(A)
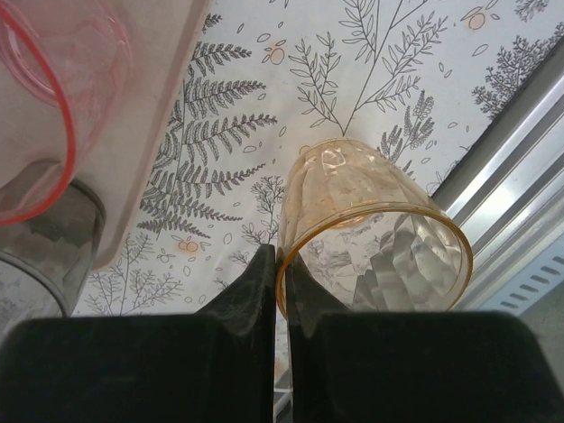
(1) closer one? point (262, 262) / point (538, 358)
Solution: point (538, 358)
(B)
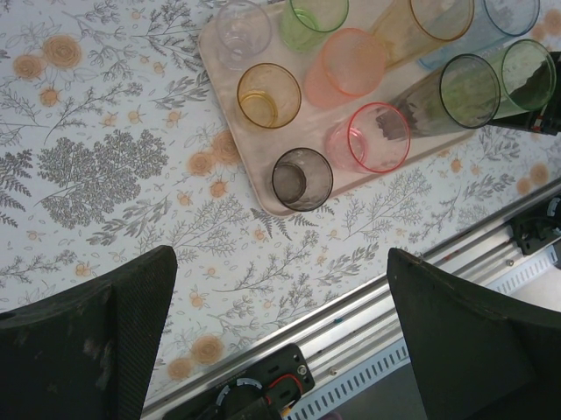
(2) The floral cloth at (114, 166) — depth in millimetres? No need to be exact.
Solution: 416
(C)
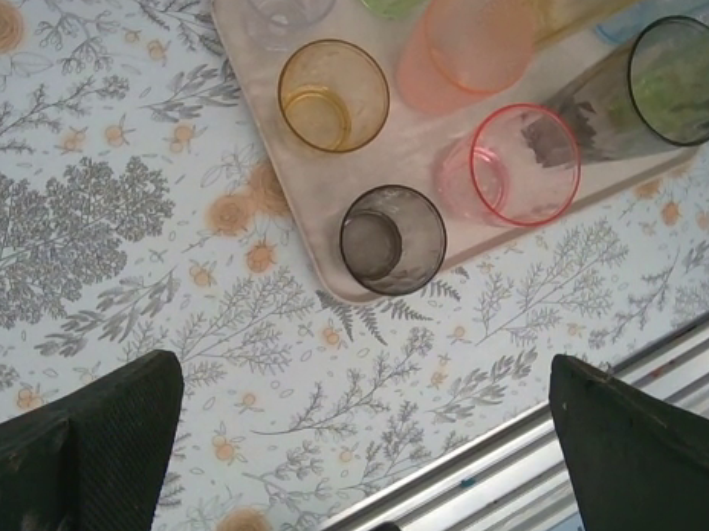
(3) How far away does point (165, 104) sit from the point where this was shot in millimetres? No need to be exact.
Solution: 441
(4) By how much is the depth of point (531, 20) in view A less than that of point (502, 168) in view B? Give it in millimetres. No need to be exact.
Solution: 394
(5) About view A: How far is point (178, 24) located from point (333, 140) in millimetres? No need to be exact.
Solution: 101
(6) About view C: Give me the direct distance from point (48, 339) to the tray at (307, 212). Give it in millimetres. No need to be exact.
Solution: 207
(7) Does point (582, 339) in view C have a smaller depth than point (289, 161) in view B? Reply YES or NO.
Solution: NO
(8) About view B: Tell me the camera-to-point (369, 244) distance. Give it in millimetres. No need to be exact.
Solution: 505
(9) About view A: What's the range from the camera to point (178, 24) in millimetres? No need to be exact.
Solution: 168
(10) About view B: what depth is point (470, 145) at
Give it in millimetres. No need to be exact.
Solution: 549
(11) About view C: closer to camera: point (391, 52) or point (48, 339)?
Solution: point (48, 339)
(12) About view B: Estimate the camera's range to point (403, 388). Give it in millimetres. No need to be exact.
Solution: 524
